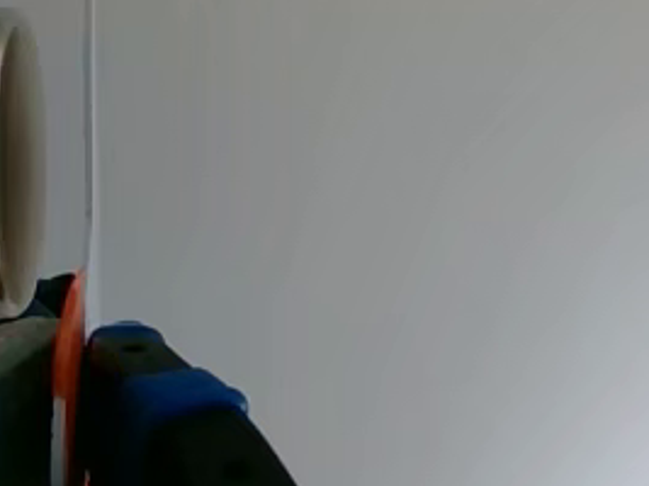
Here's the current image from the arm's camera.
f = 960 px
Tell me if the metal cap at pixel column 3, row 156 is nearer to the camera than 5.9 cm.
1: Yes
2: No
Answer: 2
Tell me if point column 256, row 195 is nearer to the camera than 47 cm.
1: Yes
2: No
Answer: 2
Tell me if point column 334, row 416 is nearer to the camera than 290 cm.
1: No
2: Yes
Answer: 2
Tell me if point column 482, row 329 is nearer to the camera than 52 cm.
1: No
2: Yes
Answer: 1
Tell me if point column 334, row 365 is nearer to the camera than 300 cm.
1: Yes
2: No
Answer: 1
